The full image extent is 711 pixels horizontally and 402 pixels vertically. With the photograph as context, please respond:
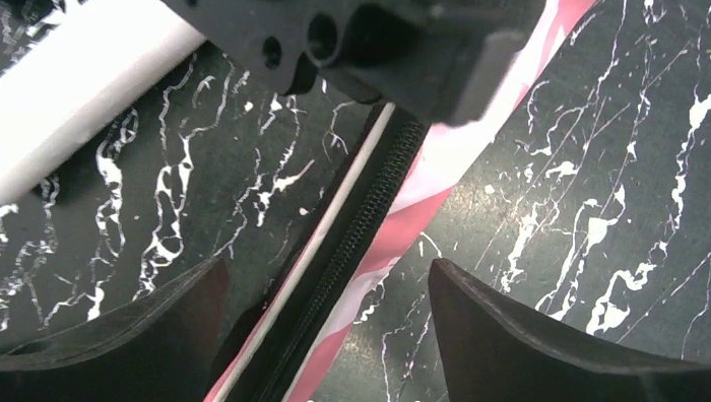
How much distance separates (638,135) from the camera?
12.62 inches

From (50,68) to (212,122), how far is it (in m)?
0.110

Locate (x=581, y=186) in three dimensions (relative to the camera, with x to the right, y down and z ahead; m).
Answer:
(0.160, -0.010, 0.321)

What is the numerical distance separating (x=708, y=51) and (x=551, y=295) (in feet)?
0.668

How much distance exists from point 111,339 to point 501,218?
287mm

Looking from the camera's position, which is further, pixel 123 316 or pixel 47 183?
pixel 47 183

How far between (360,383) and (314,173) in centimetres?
15.9

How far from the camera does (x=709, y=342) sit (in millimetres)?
312

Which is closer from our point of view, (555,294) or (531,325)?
(531,325)

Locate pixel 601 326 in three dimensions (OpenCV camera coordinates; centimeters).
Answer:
(17.4, 8.9, 31.6)

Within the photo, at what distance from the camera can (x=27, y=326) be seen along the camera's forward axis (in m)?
0.332

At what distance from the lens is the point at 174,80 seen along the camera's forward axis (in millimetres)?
336

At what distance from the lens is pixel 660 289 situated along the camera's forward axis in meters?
0.315

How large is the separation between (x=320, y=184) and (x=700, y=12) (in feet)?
0.964

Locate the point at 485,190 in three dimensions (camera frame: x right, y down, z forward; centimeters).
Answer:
(9.3, -0.8, 32.3)

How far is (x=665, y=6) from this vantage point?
32.4 centimetres

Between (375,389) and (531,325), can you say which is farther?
(375,389)

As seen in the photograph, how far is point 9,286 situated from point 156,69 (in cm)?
21.5

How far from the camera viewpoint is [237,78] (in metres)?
0.334

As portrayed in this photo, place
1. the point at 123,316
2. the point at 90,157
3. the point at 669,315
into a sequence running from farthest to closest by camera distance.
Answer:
the point at 90,157, the point at 669,315, the point at 123,316

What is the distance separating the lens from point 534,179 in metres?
0.322

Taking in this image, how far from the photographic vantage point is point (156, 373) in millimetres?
89

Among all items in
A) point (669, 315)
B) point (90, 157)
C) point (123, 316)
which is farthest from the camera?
point (90, 157)
